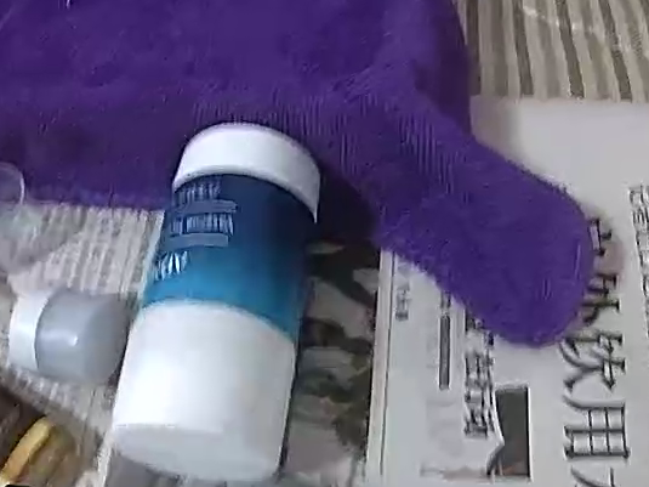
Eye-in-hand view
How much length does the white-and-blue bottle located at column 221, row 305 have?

At its longest, the white-and-blue bottle located at column 221, row 305 measures roughly 3.2 inches.

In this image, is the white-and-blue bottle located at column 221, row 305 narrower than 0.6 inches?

Nope

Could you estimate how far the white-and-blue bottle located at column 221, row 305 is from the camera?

From the lens, the white-and-blue bottle located at column 221, row 305 is about 5.8 inches away.

